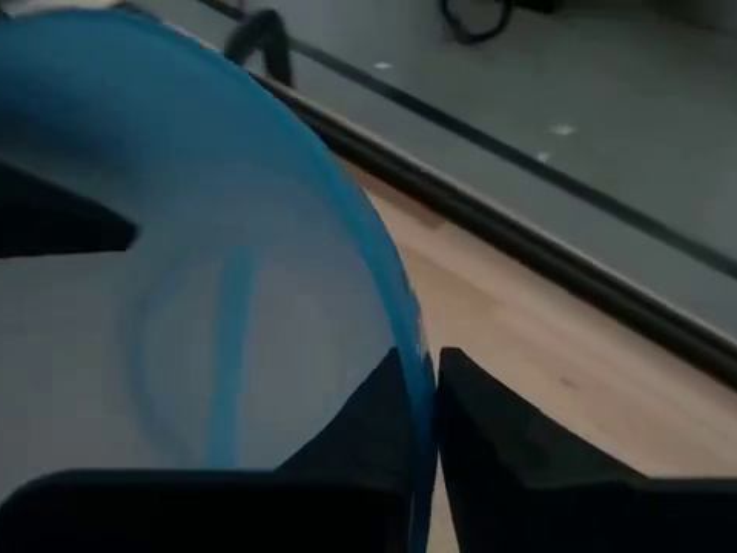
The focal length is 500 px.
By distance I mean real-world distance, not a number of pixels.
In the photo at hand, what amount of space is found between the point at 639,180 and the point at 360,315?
1.764 m

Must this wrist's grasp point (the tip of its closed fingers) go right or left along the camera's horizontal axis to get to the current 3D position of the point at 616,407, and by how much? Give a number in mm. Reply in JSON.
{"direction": "right", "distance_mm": 148}

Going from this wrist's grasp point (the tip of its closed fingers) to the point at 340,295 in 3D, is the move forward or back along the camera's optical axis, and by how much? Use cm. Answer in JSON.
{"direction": "forward", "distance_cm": 2.0}

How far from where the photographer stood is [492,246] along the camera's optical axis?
0.390m

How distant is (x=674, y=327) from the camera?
338 millimetres

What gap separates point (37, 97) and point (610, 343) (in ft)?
1.131

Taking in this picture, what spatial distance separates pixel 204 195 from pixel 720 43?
257.9 cm

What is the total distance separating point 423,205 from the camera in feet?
1.352

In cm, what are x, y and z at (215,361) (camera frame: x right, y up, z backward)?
(-4.7, -2.6, -15.4)

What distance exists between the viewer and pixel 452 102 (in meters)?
1.841

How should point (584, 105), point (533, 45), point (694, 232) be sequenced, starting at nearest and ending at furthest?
point (694, 232)
point (584, 105)
point (533, 45)

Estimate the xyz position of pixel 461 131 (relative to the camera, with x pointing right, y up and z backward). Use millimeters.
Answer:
(325, 506, -1743)

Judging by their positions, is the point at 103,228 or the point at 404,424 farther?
the point at 103,228

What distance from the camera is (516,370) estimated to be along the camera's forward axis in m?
0.332

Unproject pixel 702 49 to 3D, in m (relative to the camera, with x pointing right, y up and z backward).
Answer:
(1.361, 0.923, -2.001)

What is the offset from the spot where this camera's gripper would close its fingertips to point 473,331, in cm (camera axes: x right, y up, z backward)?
(6.1, -1.9, -23.9)

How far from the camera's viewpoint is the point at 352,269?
124 mm

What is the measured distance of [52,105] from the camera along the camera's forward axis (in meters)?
0.141

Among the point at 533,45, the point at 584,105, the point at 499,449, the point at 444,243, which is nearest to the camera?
the point at 499,449

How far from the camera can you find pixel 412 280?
37.1 cm

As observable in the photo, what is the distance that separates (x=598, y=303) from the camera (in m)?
0.358

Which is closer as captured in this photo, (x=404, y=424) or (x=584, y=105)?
(x=404, y=424)

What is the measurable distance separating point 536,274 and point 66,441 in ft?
1.036

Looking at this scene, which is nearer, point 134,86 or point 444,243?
point 134,86

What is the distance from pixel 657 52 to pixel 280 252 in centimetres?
238.3

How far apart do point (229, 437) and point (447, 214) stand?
28.7 cm

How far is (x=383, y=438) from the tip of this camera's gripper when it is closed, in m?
0.045
